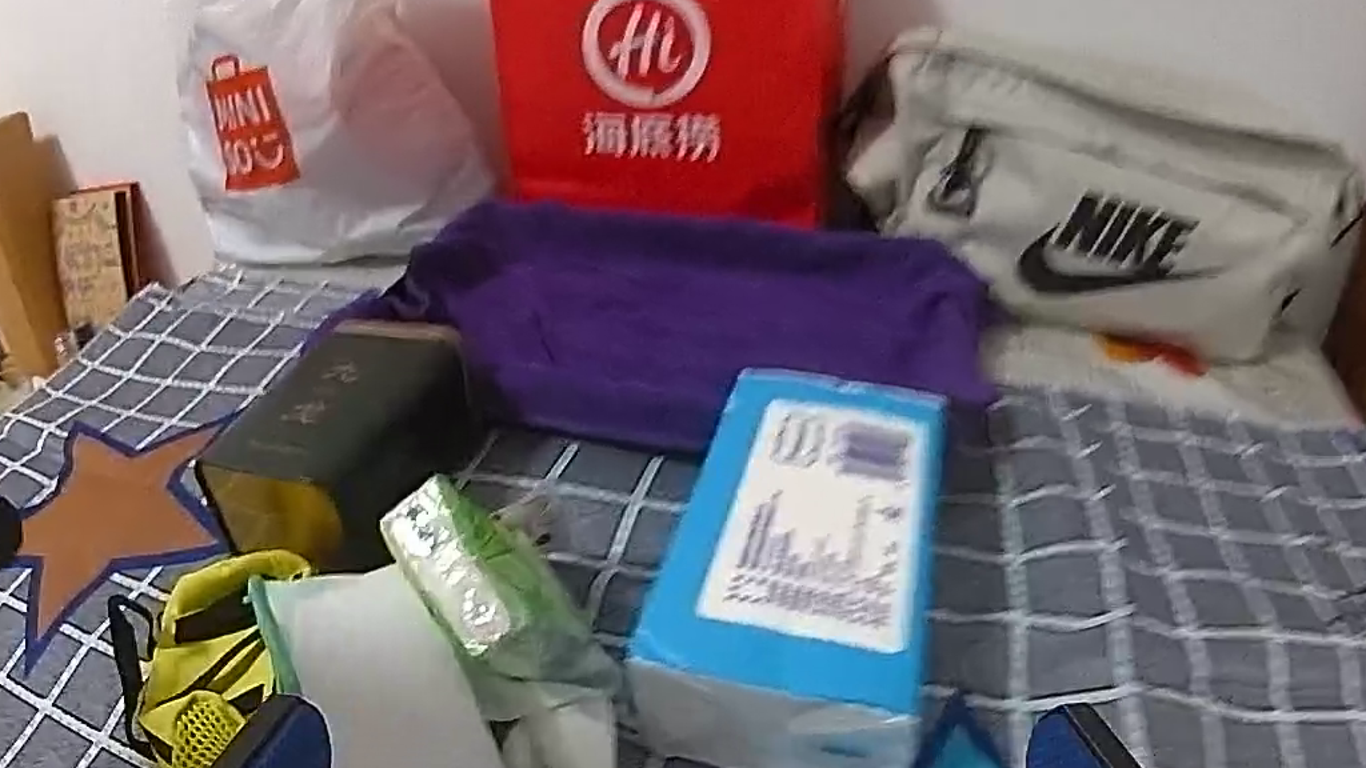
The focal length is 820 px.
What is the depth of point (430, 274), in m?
0.49
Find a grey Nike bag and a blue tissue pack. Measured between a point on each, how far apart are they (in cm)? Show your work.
Grey Nike bag: at (1126, 202), depth ≈ 44.0 cm
Blue tissue pack: at (785, 618), depth ≈ 24.5 cm
Difference across the image ≈ 32.6 cm
Depth difference = 44.0 - 24.5 = 19.5 cm
Distance = √(difference across the image² + depth difference²) = √(32.6² + 19.5²) = 38.0 cm
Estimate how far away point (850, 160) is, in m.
0.53
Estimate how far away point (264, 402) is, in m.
0.33
